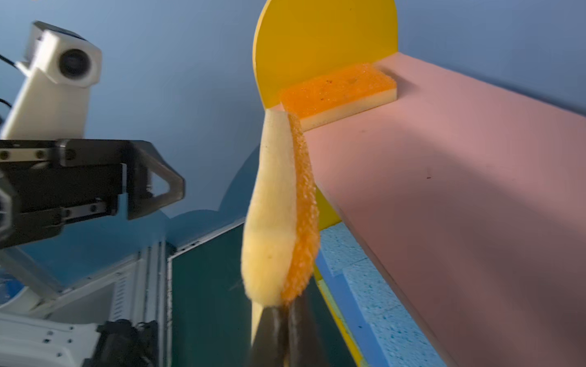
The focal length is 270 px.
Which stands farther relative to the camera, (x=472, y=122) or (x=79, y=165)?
(x=472, y=122)

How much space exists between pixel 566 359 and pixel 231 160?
68.5cm

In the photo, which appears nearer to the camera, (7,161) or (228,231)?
(7,161)

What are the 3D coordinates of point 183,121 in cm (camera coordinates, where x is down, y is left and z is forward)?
(-14.2, 26.3, 63.7)

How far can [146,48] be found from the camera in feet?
1.718

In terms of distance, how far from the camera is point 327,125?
28.5 cm

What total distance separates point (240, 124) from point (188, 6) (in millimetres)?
275

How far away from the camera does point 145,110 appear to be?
1.943 ft

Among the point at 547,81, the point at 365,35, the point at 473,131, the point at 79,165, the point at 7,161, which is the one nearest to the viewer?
the point at 7,161

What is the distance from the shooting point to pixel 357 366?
51.2cm

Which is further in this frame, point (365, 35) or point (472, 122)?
point (365, 35)

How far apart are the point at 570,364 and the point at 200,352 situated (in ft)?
1.947

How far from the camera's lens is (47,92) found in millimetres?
189

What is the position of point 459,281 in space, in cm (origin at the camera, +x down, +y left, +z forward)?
(4.8, -8.9, 16.1)

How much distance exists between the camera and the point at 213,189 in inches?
30.43

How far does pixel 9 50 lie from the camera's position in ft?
1.482

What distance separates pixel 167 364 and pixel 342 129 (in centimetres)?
57.2

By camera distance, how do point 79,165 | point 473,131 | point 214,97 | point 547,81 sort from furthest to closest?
point 214,97, point 547,81, point 473,131, point 79,165

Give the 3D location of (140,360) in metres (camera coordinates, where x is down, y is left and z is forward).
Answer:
(0.296, 0.280, 0.536)

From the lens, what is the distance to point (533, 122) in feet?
0.745

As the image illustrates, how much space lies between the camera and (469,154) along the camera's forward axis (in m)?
0.218

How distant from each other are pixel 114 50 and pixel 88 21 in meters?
0.061

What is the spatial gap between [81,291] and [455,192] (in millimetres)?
913
